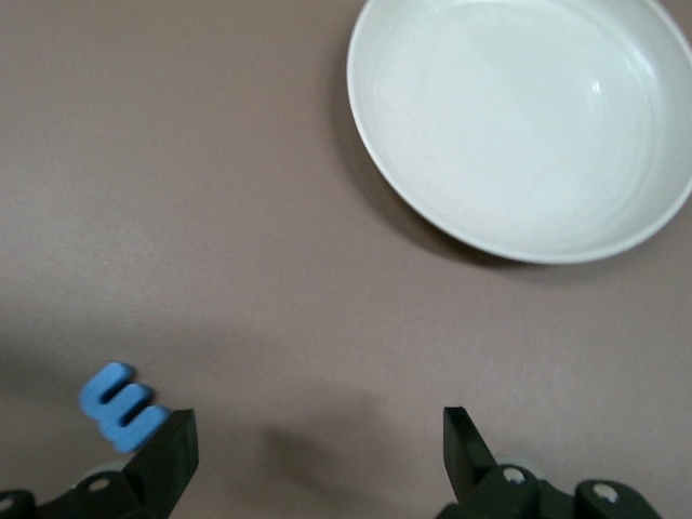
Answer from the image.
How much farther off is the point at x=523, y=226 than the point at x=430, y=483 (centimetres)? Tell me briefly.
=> 3.0 cm behind.
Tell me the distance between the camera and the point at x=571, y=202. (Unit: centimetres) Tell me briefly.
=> Depth: 23.2 cm.
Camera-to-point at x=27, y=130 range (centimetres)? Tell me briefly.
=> I'd say 22.3 cm.
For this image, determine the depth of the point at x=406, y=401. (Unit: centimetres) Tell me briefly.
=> That's 20.4 cm.
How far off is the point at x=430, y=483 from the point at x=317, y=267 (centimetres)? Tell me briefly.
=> Approximately 11.8 cm.
